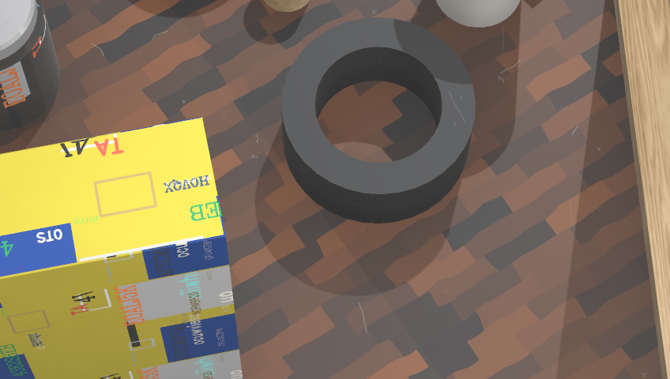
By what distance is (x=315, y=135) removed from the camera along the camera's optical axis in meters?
1.167

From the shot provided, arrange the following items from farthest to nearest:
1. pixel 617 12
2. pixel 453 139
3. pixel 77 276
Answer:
1. pixel 617 12
2. pixel 453 139
3. pixel 77 276

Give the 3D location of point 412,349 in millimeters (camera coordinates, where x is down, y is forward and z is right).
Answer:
(95, 1169, 46)

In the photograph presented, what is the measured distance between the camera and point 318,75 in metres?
1.182

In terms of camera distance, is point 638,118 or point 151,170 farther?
point 638,118

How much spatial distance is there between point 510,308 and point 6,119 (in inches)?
12.83

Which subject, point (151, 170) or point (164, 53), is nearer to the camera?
point (151, 170)

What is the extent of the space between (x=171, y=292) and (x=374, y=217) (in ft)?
0.854

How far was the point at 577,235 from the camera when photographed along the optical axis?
119.7 centimetres

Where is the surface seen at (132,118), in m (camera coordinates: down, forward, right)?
(-0.044, 1.223, -0.126)

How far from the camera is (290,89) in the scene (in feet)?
3.866

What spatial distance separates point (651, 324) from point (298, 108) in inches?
9.73

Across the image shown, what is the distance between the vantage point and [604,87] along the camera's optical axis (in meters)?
1.234

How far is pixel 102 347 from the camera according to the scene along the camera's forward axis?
1.009m

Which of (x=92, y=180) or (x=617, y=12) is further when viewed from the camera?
(x=617, y=12)

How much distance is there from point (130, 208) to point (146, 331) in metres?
0.116

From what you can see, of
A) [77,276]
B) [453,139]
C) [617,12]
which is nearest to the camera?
[77,276]

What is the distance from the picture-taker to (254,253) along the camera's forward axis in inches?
46.87

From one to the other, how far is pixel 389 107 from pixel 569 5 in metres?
0.136

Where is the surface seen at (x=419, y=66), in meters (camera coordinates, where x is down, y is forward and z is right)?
(-0.074, 1.193, 0.051)

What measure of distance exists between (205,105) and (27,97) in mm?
112

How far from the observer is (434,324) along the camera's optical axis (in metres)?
1.175

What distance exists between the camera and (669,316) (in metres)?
1.162
